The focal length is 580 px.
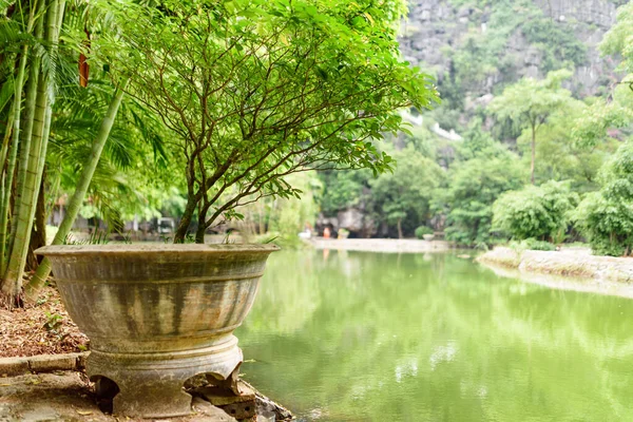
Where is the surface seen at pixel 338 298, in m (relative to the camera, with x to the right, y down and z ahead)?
(0.35, 1.43, 9.52)

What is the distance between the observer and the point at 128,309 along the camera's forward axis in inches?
85.2

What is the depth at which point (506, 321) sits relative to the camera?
7.66 metres

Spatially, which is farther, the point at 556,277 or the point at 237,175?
the point at 556,277

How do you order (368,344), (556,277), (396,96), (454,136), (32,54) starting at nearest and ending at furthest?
(396,96), (32,54), (368,344), (556,277), (454,136)

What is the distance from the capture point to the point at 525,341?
6340mm

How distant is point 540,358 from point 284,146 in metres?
3.95

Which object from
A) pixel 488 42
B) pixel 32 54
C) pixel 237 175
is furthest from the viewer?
pixel 488 42

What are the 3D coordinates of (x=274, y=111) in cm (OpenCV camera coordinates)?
(-19, -46, 270)

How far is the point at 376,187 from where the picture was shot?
30.8 metres

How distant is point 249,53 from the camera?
8.32 ft

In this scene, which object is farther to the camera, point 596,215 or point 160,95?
point 596,215

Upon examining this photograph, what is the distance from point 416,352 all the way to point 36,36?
420 centimetres

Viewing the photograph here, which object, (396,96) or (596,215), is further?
(596,215)

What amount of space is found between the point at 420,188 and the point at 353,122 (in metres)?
27.3

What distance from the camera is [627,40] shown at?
540 inches

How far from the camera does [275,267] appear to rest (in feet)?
50.5

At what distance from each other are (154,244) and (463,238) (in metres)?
25.4

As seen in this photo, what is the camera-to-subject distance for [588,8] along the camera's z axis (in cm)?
4400

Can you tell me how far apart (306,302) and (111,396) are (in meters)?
6.57

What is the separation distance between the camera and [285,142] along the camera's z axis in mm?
2730

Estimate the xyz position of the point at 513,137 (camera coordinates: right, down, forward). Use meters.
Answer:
(12.06, -4.49, 35.56)

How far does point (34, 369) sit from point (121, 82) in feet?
4.92
